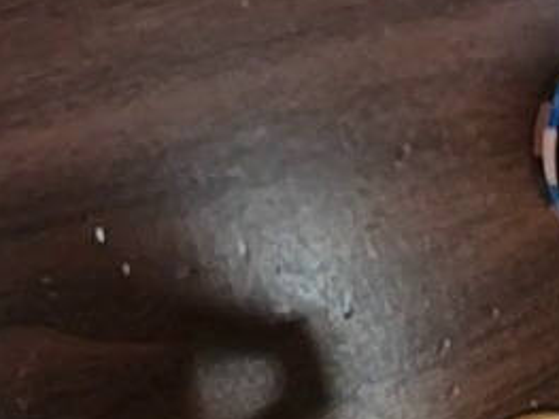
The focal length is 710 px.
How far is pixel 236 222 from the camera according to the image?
0.116 m

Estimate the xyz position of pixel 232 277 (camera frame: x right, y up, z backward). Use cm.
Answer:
(-0.8, -1.1, -11.7)

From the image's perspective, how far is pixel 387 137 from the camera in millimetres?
121

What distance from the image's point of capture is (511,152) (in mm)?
128

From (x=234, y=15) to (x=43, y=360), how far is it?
63 millimetres

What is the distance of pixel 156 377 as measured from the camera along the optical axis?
0.116 metres

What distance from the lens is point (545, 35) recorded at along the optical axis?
12.7 cm

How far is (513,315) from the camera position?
0.134 meters

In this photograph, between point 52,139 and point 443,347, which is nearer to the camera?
point 52,139

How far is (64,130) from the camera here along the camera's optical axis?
4.20 inches

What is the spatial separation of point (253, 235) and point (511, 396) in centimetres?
6.4

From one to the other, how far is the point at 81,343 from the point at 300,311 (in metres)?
0.037

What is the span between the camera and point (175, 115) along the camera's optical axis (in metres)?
0.111

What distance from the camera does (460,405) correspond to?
0.436 ft

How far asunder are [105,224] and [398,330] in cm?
5.5

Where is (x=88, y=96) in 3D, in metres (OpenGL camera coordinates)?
(-0.030, 0.017, -0.107)

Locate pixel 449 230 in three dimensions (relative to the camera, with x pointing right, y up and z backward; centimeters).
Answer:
(3.1, -0.4, -12.7)

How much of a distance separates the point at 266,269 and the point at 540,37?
0.068m

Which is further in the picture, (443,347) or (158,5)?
(443,347)

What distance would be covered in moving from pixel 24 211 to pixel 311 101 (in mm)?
50
